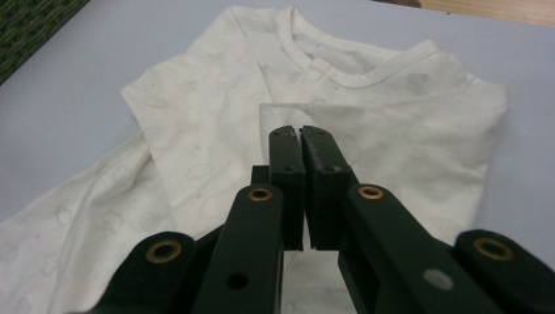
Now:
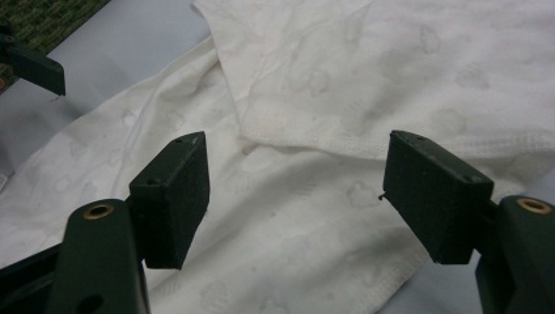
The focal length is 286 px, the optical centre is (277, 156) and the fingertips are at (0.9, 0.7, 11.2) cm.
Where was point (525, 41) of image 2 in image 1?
[430, 159]
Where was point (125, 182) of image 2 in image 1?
[62, 302]
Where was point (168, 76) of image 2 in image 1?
[101, 176]
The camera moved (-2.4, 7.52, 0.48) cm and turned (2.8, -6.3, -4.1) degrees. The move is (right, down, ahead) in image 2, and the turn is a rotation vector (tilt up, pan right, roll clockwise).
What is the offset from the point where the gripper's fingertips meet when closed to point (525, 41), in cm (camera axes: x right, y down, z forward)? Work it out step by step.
In image 1: (430, 159)
Lens distortion: small
Corrected for the turn = (430, 159) rotated by (-2.8, 6.3, 4.1) degrees = (472, 187)
Parallax in y = 187 − 41 = 146 px
Pixels from centre = 187 − 156 = 31 px
Depth = (focal length × move down − pixels from centre × move ahead) / parallax = (286 × 7.52 − 31 × 0.48) / 146 = (2150.72 − 14.88) / 146 = 2135.84 / 146 = 14.6 cm
Right of the camera ≈ 12.8 cm
Down from the camera ≈ -6.0 cm
From the fingertips = (right, down, depth) − fingertips = (12.8, -6.0, 14.6) − (0.9, 0.7, 11.2) = (11.9, -6.7, 3.4) cm
Between the fingers? no
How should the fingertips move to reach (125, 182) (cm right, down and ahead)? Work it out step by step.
In image 1: (62, 302)
Lens distortion: small
Corrected for the turn = (62, 302) rotated by (-2.8, 6.3, 4.1) degrees = (94, 294)
Parallax in y = 294 − 182 = 112 px
Pixels from centre = 294 − 156 = 138 px
Depth = (focal length × move down − pixels from centre × move ahead) / parallax = (286 × 7.52 − 138 × 0.48) / 112 = (2150.72 − 66.24) / 112 = 2084.48 / 112 = 18.6 cm
Right of the camera = (x − centre x) × depth / focal length = (125 − 277) × 18.6 / 286 = -9.9 cm
Down from the camera = (y − centre y) × depth / focal length = (182 − 156) × 18.6 / 286 = 1.7 cm
From the fingertips = (right, down, depth) − fingertips = (-9.9, 1.7, 18.6) − (0.9, 0.7, 11.2) = (-10.8, 1.0, 7.4) cm
Between the fingers? no
